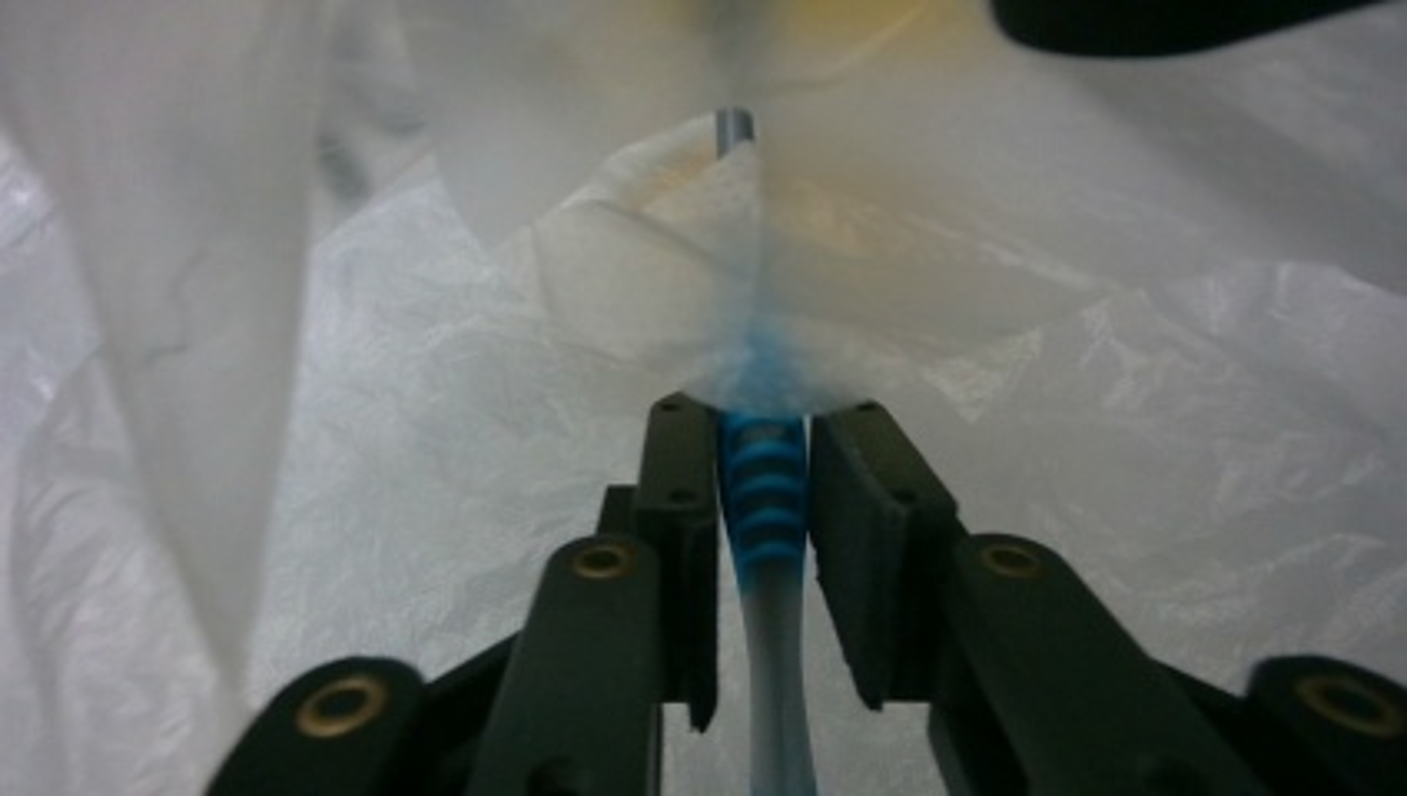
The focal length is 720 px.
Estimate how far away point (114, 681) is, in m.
0.156
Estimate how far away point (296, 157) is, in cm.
21.4
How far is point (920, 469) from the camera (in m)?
0.080
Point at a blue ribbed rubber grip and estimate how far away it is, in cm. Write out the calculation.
Location: (758, 439)
Edges: (763, 419), (763, 558)
Size in pixels = 558 − 419 = 139 px
True size ≈ 1.8 cm
Distance from the camera = focal length × true size ÷ size in pixels = 720 × 1.8 ÷ 139 = 9.3 cm
